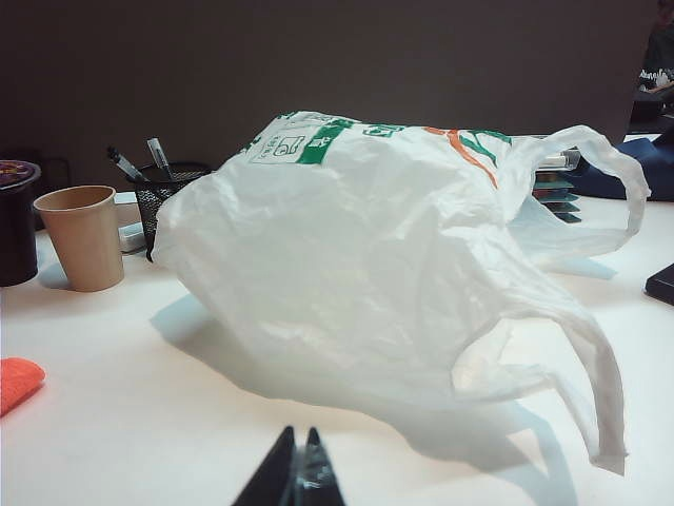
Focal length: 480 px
> How far across, left or right, is the bag near x=400, y=254 from the jaws (centimeters)?
Right by 4.2 centimeters.
> Check whether the beige paper cup near x=83, y=237 sits less than 80 centimeters away from the jaw tips.
Yes.
> Along the approach direction, how far is the bag near x=400, y=254 past the fingertips (centimeters)?
Approximately 19.8 centimeters.
